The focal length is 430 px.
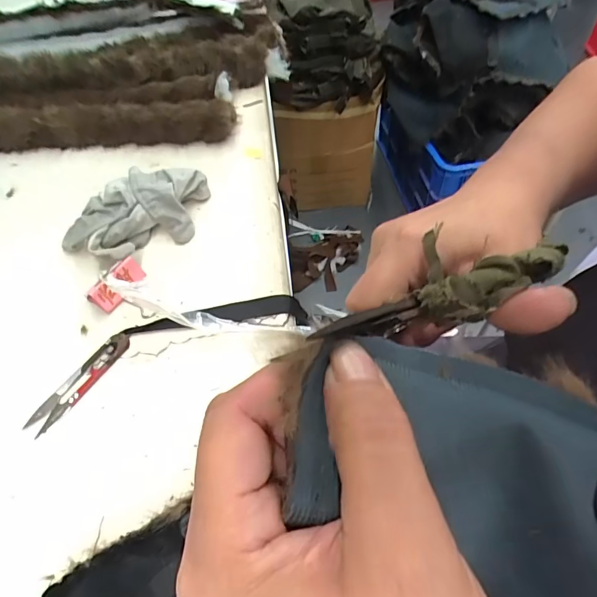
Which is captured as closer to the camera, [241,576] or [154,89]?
[241,576]

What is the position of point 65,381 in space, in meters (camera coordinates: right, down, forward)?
(-0.195, 0.069, 0.361)

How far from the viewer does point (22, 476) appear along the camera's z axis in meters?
0.320

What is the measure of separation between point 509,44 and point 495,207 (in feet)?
3.496

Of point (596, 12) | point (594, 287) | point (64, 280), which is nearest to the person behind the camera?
point (594, 287)

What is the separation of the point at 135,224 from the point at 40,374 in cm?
15.9

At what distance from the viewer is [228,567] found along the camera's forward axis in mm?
97

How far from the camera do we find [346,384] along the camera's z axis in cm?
11.5

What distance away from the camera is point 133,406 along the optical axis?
1.148ft

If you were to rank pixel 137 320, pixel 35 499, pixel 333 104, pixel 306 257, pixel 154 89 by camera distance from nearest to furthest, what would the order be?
pixel 35 499, pixel 137 320, pixel 154 89, pixel 333 104, pixel 306 257

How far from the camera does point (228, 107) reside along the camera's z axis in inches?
19.62

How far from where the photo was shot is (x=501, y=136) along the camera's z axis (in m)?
1.192

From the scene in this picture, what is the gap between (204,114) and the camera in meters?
0.506

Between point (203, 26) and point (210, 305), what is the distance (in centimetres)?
46.4

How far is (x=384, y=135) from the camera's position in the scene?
1.590m

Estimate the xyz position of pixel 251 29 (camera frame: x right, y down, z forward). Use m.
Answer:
(-0.067, -0.380, 0.608)

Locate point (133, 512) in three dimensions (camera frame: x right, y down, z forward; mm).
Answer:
(-116, 150, 303)

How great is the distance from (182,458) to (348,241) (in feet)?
3.742

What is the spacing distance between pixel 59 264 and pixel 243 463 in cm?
42.2

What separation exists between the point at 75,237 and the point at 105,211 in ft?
0.132

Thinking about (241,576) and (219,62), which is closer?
(241,576)

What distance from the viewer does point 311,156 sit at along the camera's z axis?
1.344 m

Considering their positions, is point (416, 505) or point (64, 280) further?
point (64, 280)
